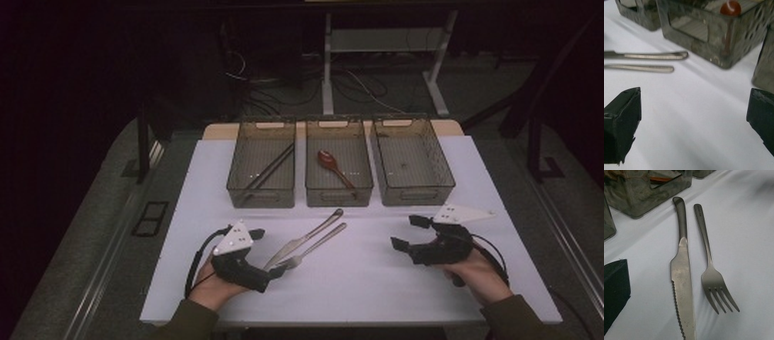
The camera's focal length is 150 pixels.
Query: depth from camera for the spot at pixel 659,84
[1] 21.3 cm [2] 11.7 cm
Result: [1]
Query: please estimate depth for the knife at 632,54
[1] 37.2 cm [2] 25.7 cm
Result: [2]
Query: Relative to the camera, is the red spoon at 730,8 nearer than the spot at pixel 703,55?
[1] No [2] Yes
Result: [1]
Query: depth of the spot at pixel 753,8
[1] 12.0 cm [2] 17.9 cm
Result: [2]
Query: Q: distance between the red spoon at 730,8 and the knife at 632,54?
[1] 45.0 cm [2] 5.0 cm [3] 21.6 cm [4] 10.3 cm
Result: [3]
